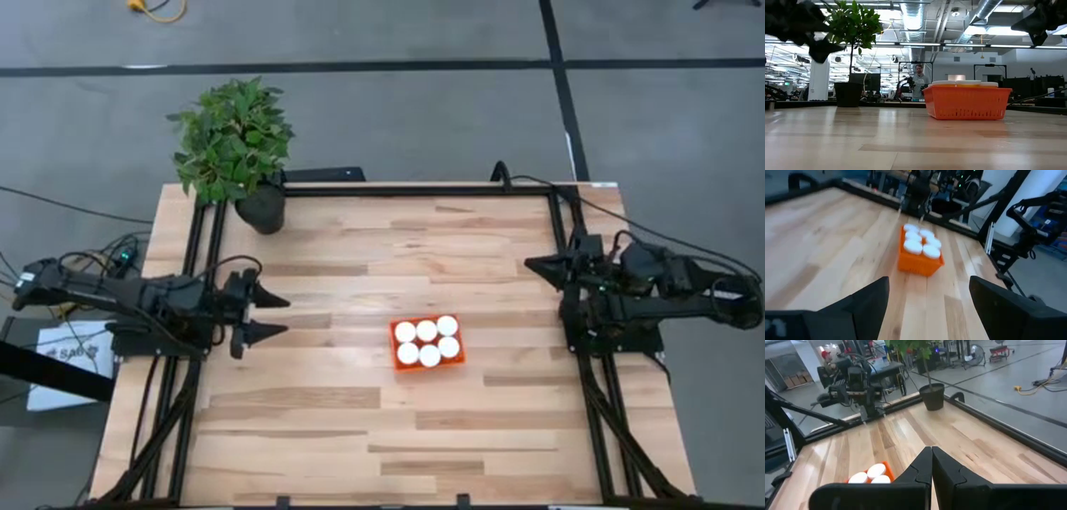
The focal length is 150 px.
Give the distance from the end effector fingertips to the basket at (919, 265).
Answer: about 24.8 cm
